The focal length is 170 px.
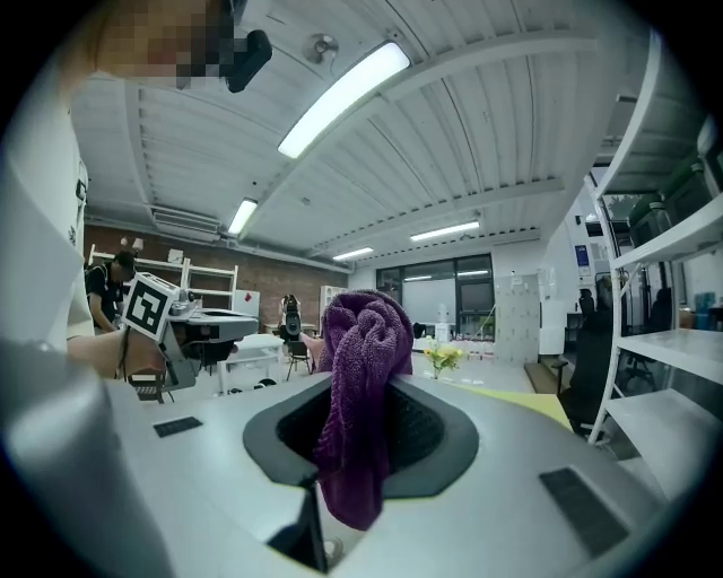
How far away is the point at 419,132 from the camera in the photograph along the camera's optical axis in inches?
51.16

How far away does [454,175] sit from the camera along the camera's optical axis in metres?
1.835

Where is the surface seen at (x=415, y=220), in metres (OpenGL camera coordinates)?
(0.899, 1.166, -2.755)

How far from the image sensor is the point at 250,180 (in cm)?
186.3

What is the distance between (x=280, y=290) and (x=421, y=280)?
4040 millimetres

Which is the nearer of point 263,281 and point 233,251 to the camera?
point 233,251

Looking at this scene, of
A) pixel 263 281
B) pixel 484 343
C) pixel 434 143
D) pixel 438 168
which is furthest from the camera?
pixel 263 281

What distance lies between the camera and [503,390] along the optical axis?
74.56 inches

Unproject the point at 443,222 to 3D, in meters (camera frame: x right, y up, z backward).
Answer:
(1.618, 1.318, -3.127)

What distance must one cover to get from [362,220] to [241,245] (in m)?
2.777

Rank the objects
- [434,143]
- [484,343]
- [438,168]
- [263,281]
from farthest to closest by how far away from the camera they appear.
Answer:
[263,281] → [484,343] → [438,168] → [434,143]

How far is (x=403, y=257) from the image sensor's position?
5052 mm

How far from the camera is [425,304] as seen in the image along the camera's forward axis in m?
4.794

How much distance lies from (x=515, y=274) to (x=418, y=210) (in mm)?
2724

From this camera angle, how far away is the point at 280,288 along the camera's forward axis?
440.9cm

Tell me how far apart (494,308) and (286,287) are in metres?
5.444

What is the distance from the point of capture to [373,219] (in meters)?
3.166

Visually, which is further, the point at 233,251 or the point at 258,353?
the point at 233,251

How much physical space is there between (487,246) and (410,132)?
3515mm

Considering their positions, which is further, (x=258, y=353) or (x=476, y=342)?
(x=476, y=342)

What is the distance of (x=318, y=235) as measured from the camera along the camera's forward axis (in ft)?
12.677

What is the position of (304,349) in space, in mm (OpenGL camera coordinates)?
(-918, -962, -2538)

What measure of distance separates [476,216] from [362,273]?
395.3cm
